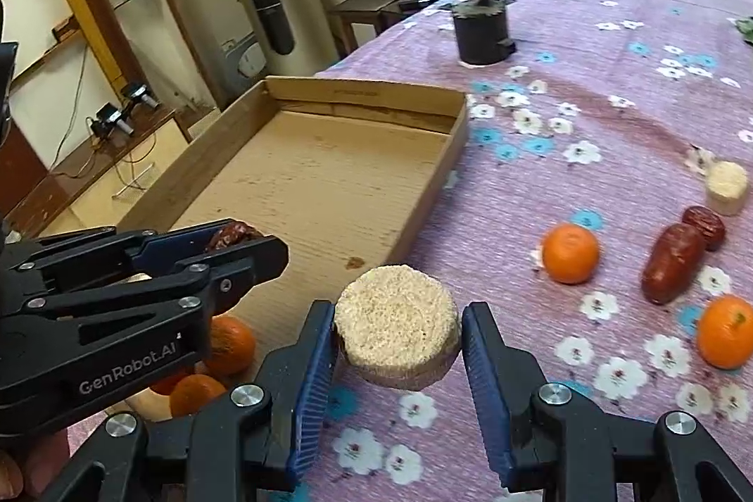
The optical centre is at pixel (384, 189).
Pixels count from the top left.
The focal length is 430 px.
What are the camera-frame x, y, z coordinates of the round beige cake, in millimeters? The axes are x right, y down, z forward.
0, 30, 108
